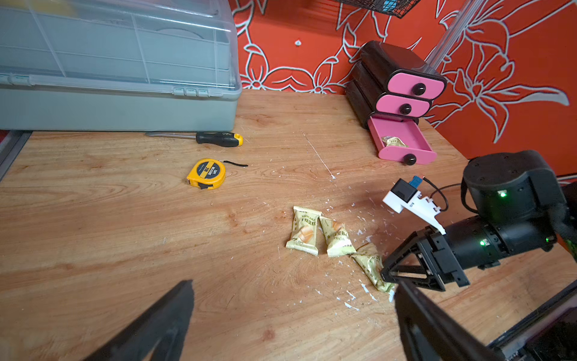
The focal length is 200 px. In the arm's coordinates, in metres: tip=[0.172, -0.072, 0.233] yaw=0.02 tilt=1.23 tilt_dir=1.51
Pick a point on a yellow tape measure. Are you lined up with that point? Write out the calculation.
Yellow tape measure: at (207, 174)
Spot straight below the gripper: (249, 343)
Gap right in the image: about -0.110 m
Gap up in the image: about 0.225 m
Image right, in the arm's axes = (cos(yaw), sin(yaw)) = (cos(0.02), sin(0.02)) = (1.000, 0.020)
Image up, in the arm's axes = (-sin(yaw), cos(yaw)) = (-0.020, 1.000)
Move = gap right * image right + gap up * image up = -0.110 * (1.000, 0.020) + 0.225 * (-0.020, 1.000) = (-0.115, 0.223) m
Target = tip + move = (0.172, -0.072) + (-0.115, 0.223) = (0.057, 0.151) m
Distance to move = sqrt((-0.115)^2 + 0.223^2) = 0.251 m
Lined up (within 0.02 m)? 0.251 >= 0.02, so no
